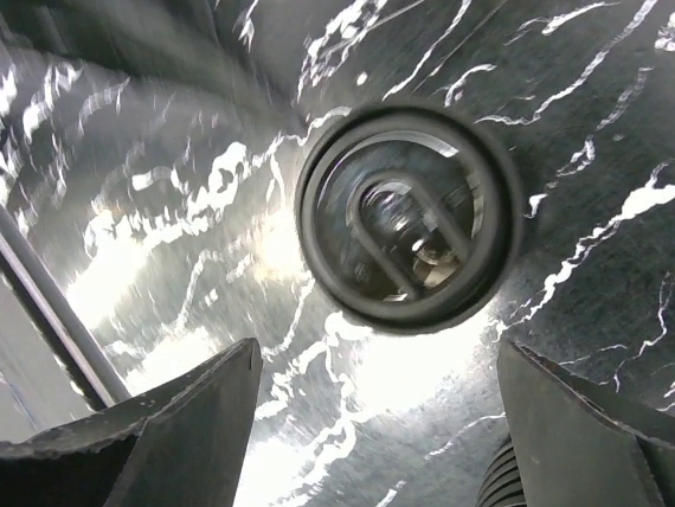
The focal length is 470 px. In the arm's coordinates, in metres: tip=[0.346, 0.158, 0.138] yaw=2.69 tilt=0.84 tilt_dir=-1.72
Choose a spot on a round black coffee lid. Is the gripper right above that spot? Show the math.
Round black coffee lid: at (409, 200)
Going straight down, the gripper lands at: (405, 333)
Gap right in the image ≈ 0.004 m
Gap up in the image ≈ 0.049 m
Image right, in the arm's axes = (cos(yaw), sin(yaw)) = (cos(2.69), sin(2.69)) = (-0.900, 0.436)
Image up, in the arm's axes = (-sin(yaw), cos(yaw)) = (-0.436, -0.900)
Move = gap right × image right + gap up × image up = 0.004 × (-0.900, 0.436) + 0.049 × (-0.436, -0.900) = (-0.025, -0.042) m
Goal = tip + move = (0.346, 0.158) + (-0.025, -0.042) = (0.321, 0.116) m
Length of the move = √((-0.025)² + (-0.042)²) = 0.049 m
Lined up (within 0.02 m)? 0.049 ≥ 0.02, so no
